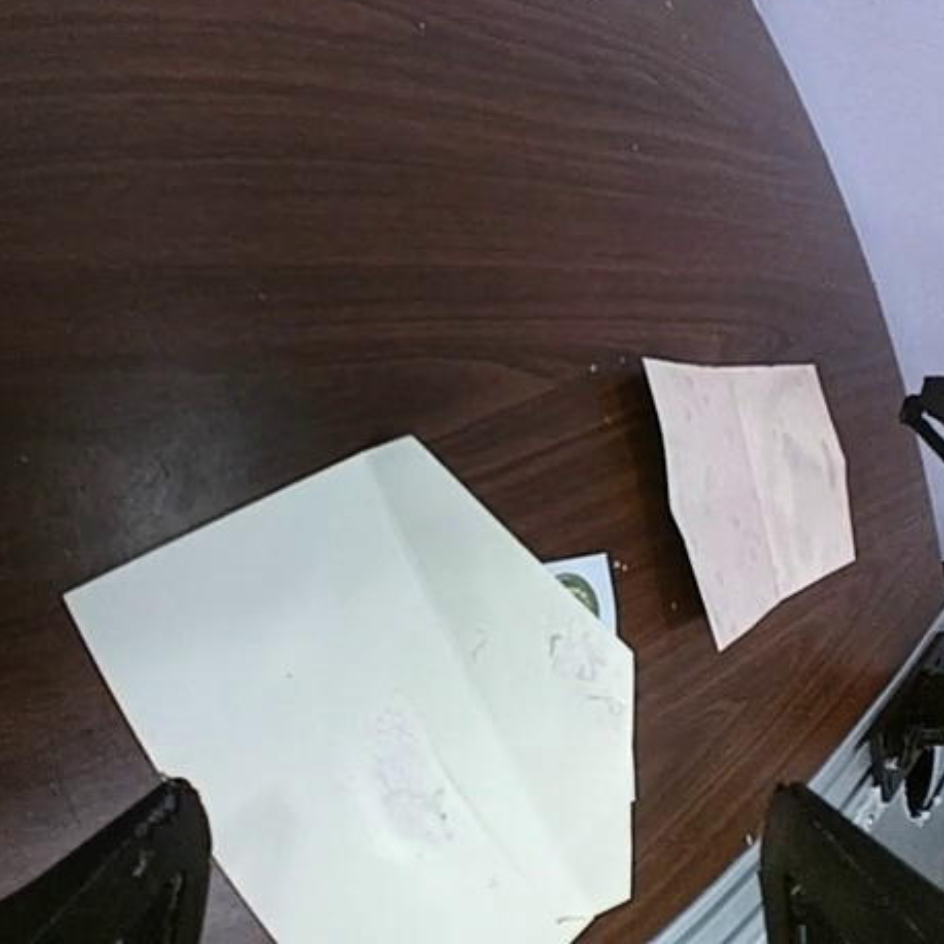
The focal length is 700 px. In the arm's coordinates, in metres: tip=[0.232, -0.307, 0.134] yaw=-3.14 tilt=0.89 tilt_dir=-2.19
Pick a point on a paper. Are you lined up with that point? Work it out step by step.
Paper: pixel (755, 460)
Where the gripper would land if lowered vertically: (240, 728)
Gap right in the image ~ 0.283 m
Gap up in the image ~ 0.132 m
Image right, in the arm's axes = (cos(yaw), sin(yaw)) = (cos(-3.14), sin(-3.14)) = (-1.000, -0.002)
Image up, in the arm's axes = (-sin(yaw), cos(yaw)) = (0.002, -1.000)
Move = gap right * image right + gap up * image up = 0.283 * (-1.000, -0.002) + 0.132 * (0.002, -1.000) = (-0.283, -0.133) m
Goal = tip + move = (0.232, -0.307) + (-0.283, -0.133) = (-0.051, -0.440) m
Distance to move = sqrt((-0.283)**2 + (-0.133)**2) = 0.313 m
Lined up (within 0.02 m)? 0.313 >= 0.02, so no
